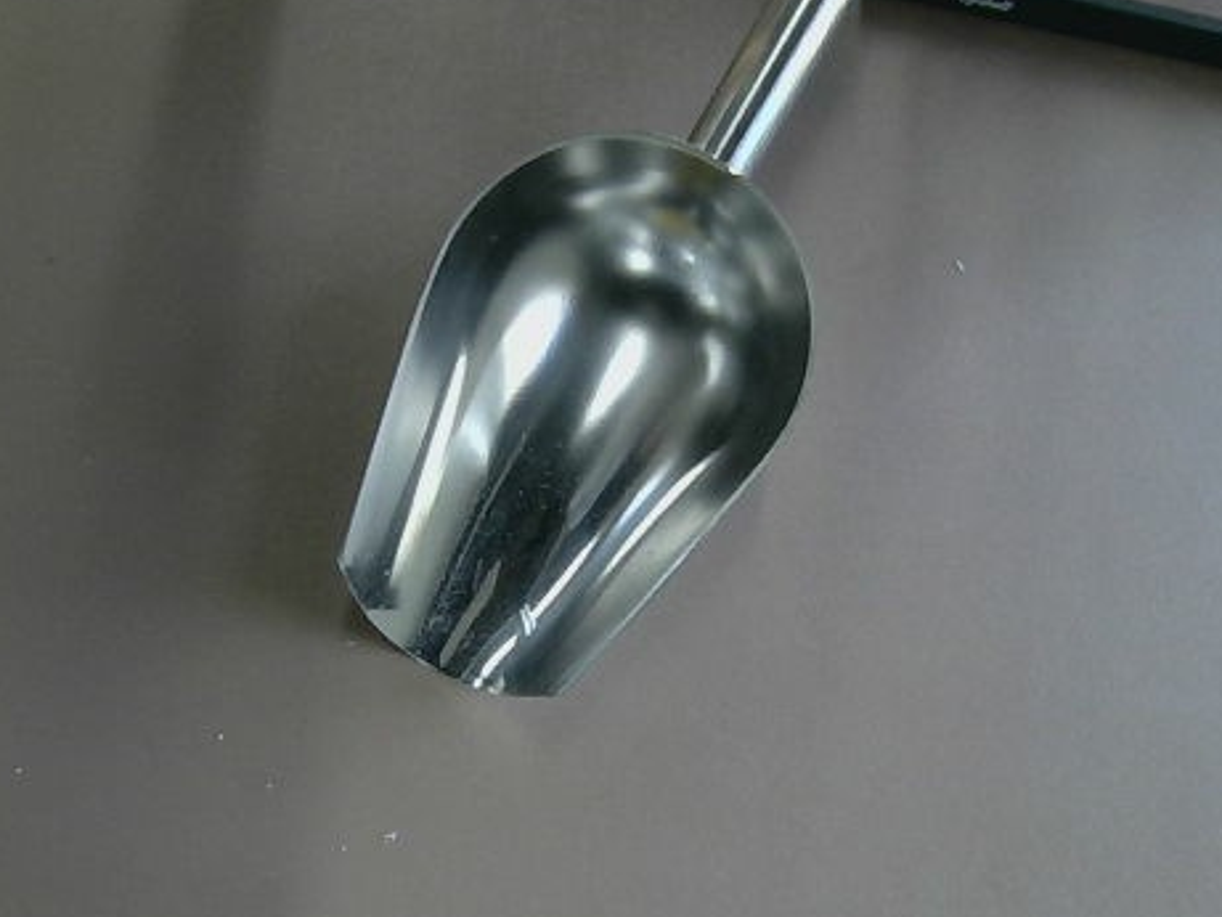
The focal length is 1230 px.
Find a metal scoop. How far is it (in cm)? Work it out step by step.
Location: (576, 446)
Opposite edges: (435, 258), (802, 380)
Apparent span = √((802 - 435)² + (380 - 258)²) = 387 px
True span ≈ 9.6 cm
Depth = focal length × true span / apparent span = 1230 × 9.6 / 387 = 30.5 cm
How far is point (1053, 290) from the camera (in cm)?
35.3
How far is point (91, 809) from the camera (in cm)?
33.2
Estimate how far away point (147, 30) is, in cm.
33.7
